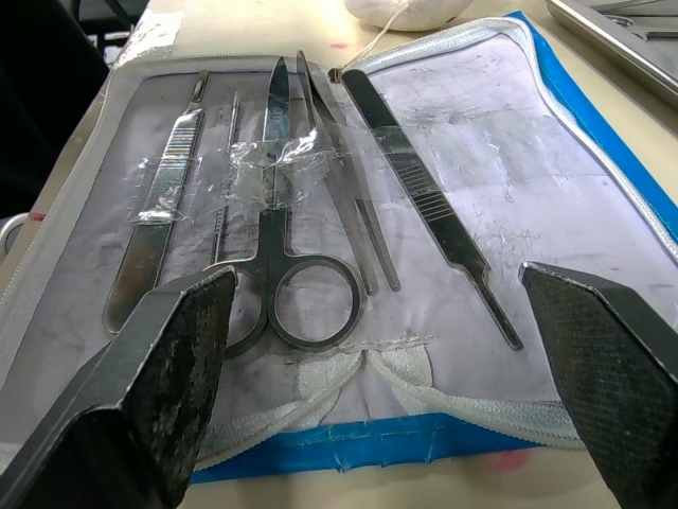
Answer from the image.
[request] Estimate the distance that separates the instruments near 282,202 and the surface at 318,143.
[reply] Looks like 0.029m.
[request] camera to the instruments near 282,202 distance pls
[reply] 0.125m or so.
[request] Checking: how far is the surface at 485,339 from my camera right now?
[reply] It's about 0.094m away.
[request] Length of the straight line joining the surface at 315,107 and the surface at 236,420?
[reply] I get 0.115m.
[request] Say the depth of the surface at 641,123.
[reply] The depth is 0.145m.
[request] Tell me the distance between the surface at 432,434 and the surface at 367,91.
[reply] Straight line: 0.127m.
